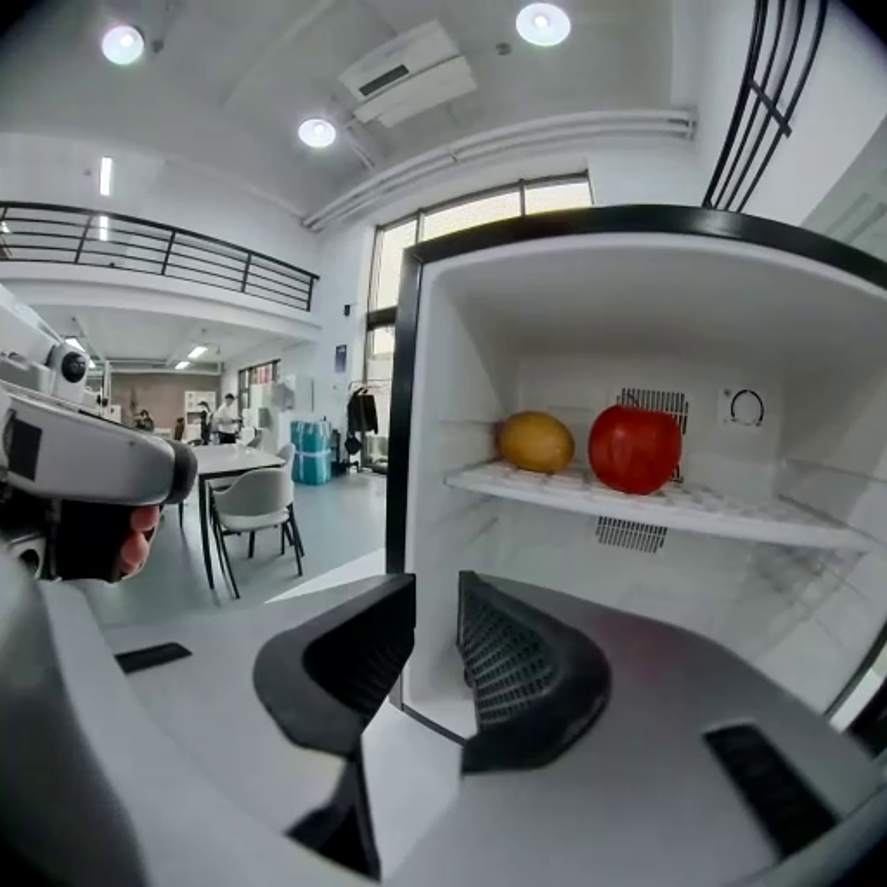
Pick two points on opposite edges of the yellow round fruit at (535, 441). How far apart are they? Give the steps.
True span ≈ 7.4 cm
Edge pixels: (499, 435), (574, 448)
Apparent span = √((574 − 499)² + (448 − 435)²) = 76 px
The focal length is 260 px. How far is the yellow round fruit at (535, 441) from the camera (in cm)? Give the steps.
Distance from the camera = focal length × true span ÷ apparent span = 260 × 7.4 ÷ 76 = 25.3 cm
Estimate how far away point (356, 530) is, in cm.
218.8
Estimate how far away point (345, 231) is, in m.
3.73
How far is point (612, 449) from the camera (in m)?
0.18
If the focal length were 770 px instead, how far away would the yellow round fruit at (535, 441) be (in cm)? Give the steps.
Distance from the camera = focal length × true span ÷ apparent span = 770 × 7.4 ÷ 76 = 75.0 cm
